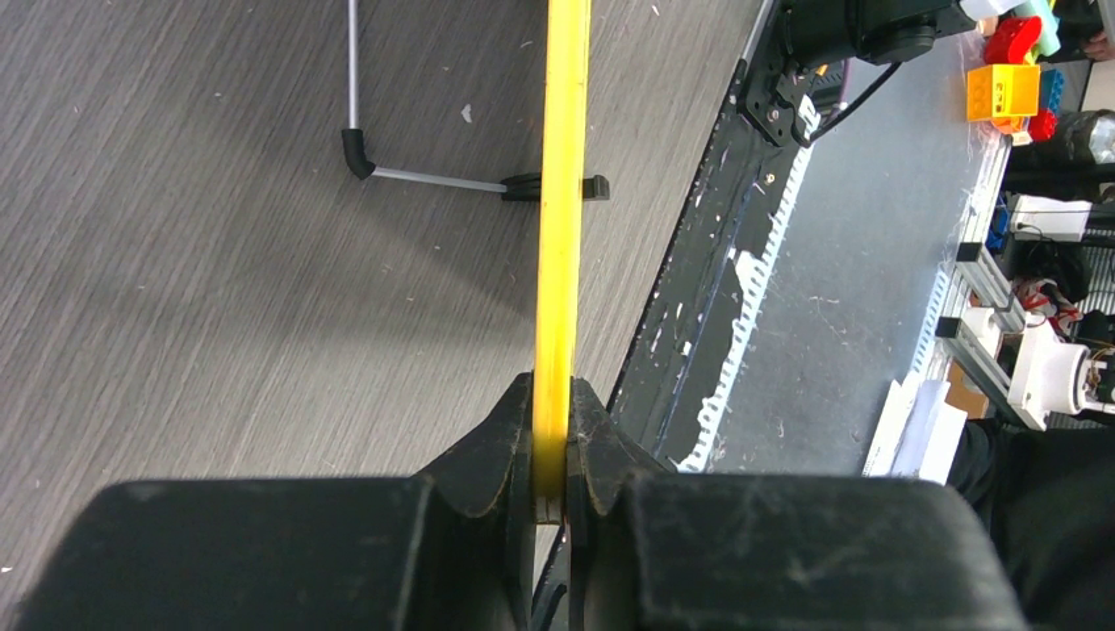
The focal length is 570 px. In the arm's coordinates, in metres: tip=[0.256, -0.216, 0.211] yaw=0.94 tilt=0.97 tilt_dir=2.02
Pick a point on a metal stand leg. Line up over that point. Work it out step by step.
Metal stand leg: pixel (395, 171)
Where the gripper would land: (346, 333)
Gap right in the picture: about 0.027 m
Gap up in the picture: about 0.090 m
Picture right, in the arm's axes = (cos(yaw), sin(yaw)) = (cos(0.94), sin(0.94)) = (0.590, 0.808)
Picture up, in the arm's axes = (-sin(yaw), cos(yaw)) = (-0.808, 0.590)
Move = gap right * picture right + gap up * picture up = 0.027 * (0.590, 0.808) + 0.090 * (-0.808, 0.590) = (-0.057, 0.075) m
Goal = tip + move = (0.256, -0.216) + (-0.057, 0.075) = (0.199, -0.141) m
Length of the move = sqrt((-0.057)^2 + 0.075^2) = 0.094 m
Lined up before the move (within 0.02 m)? 0.094 >= 0.02, so no
